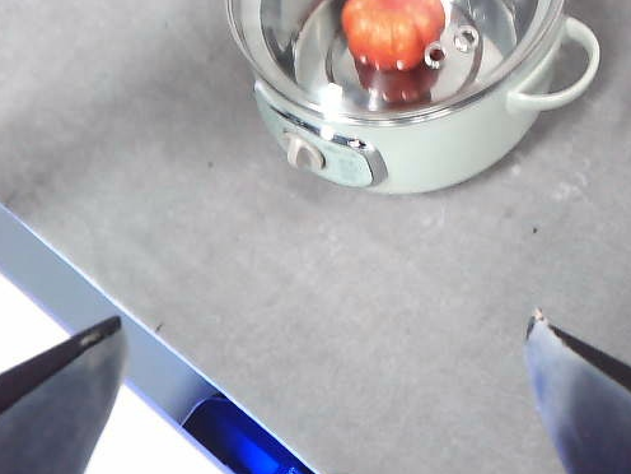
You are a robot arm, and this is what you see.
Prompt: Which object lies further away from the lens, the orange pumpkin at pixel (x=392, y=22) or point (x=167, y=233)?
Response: point (x=167, y=233)

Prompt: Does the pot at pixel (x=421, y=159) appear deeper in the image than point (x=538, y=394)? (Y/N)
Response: Y

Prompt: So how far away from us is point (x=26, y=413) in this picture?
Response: ~92 millimetres

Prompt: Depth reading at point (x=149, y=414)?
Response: ~480 millimetres

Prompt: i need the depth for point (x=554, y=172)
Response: ~479 millimetres

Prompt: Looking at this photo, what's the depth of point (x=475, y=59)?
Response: ~496 millimetres

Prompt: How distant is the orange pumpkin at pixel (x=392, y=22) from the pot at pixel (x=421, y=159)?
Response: ~112 millimetres

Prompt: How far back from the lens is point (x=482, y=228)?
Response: ~476 millimetres

